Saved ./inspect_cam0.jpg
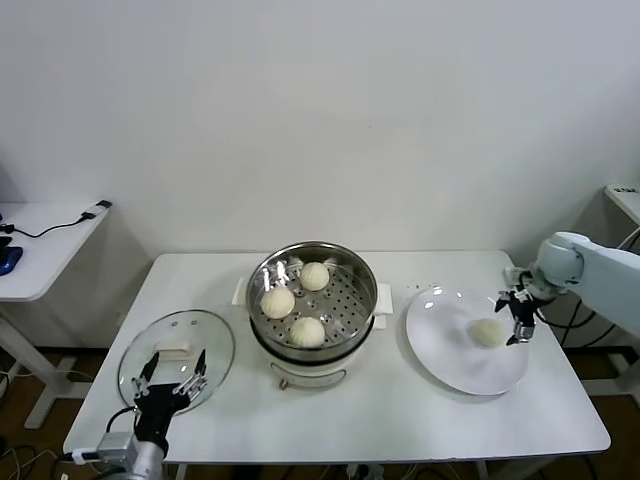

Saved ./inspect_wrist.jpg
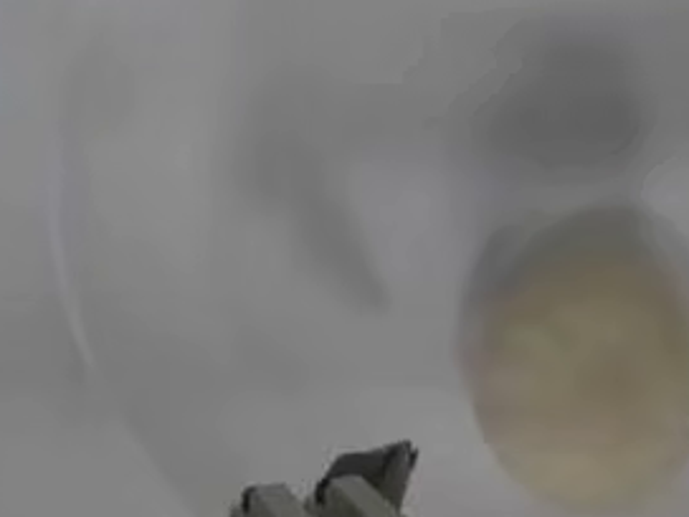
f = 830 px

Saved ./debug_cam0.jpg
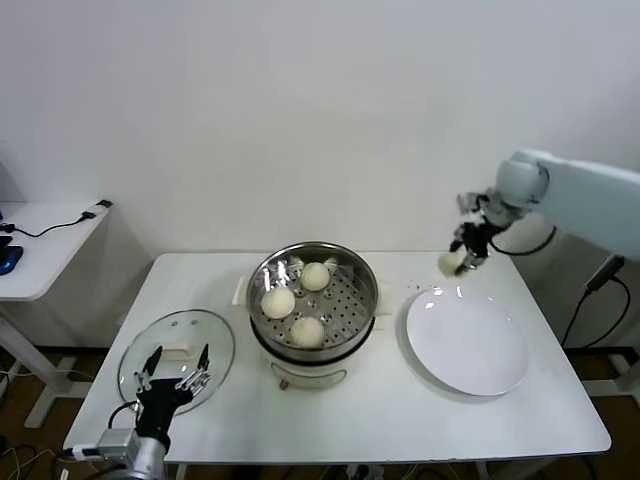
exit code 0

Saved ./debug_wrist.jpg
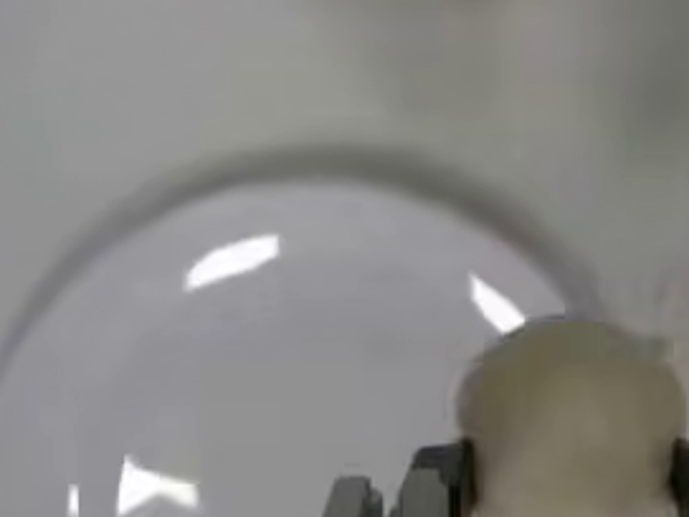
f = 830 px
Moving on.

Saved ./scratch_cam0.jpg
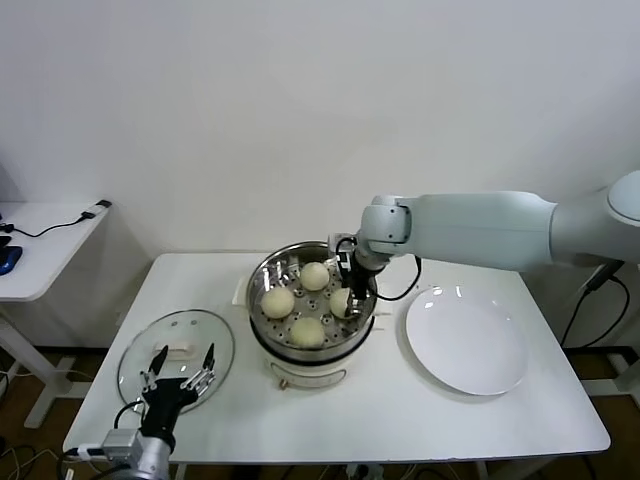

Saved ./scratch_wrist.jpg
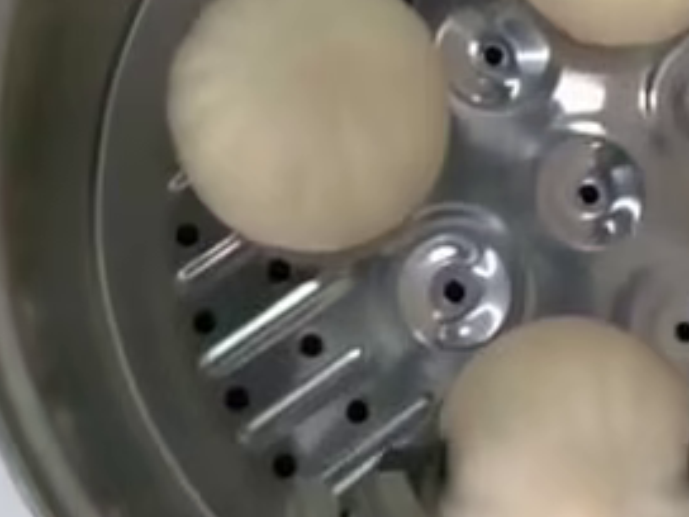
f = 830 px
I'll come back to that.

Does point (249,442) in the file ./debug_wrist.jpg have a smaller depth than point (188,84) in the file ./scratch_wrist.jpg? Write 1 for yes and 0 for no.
0
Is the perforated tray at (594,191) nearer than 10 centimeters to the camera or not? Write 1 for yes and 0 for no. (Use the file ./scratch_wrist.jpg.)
0
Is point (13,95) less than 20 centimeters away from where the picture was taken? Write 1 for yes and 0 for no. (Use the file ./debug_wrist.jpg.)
0
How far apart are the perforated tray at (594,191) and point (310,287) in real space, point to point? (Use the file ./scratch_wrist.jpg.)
8.9 centimeters
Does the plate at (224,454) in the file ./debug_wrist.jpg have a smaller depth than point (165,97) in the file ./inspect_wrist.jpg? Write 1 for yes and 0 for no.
0
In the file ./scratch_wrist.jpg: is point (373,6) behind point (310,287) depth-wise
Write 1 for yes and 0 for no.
0
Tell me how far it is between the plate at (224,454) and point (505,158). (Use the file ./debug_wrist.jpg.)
20.9 centimeters
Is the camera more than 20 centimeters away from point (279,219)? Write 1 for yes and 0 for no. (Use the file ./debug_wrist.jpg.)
1
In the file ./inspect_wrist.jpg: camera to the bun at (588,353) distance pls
27.6 centimeters
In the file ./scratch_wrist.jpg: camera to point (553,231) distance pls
24.3 centimeters
